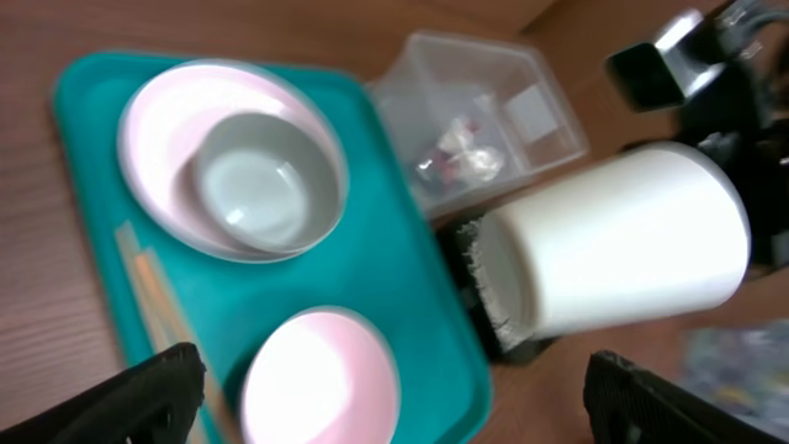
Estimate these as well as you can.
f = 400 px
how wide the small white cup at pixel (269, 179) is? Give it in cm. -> 11.9 cm.
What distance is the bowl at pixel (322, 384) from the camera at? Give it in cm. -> 31.5 cm.
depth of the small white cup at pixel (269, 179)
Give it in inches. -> 14.1 in.
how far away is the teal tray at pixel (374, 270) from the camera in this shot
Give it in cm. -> 40.4 cm.
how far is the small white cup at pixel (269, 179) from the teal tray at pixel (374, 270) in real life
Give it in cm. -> 13.4 cm.
